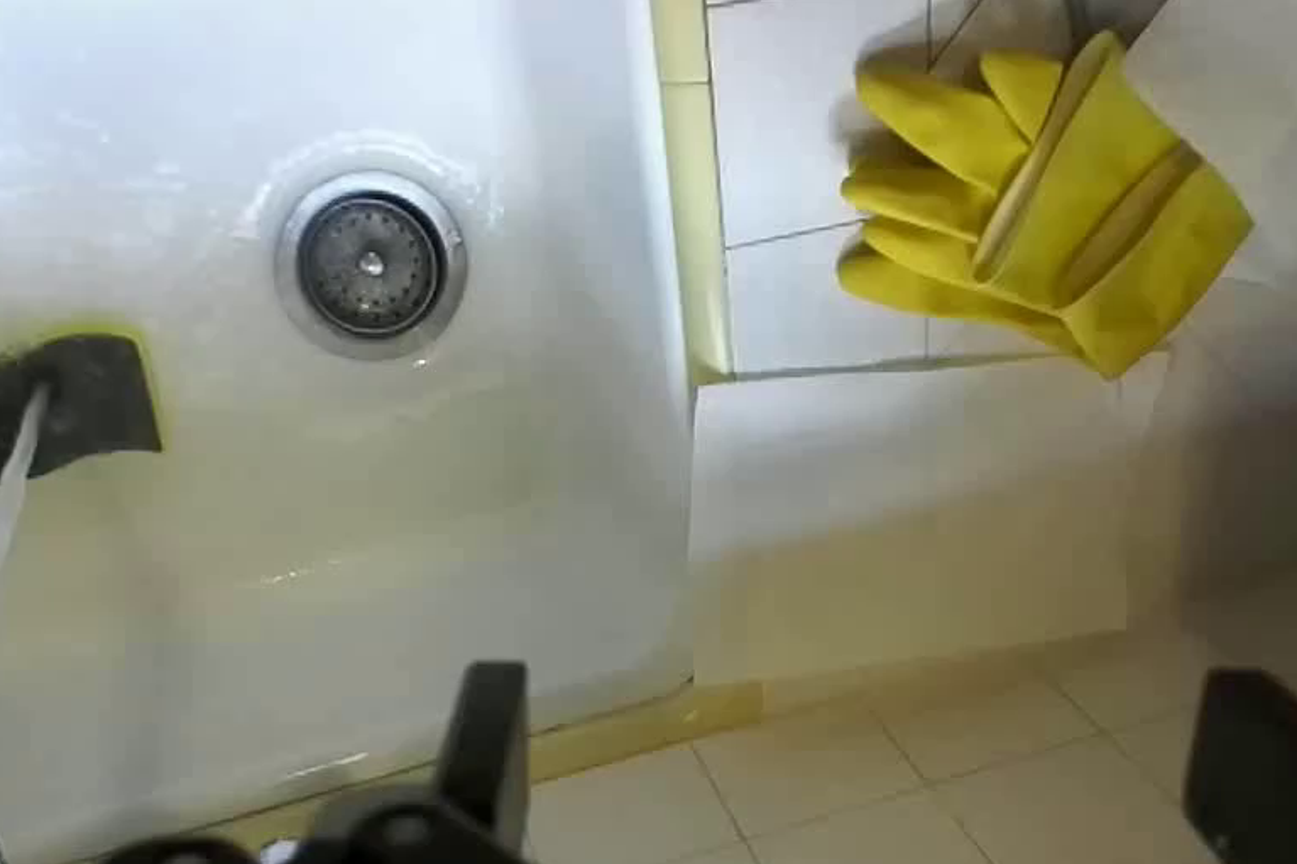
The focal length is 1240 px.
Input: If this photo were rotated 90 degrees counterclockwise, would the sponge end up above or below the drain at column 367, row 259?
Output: below
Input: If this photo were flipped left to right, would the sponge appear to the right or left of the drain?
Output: right
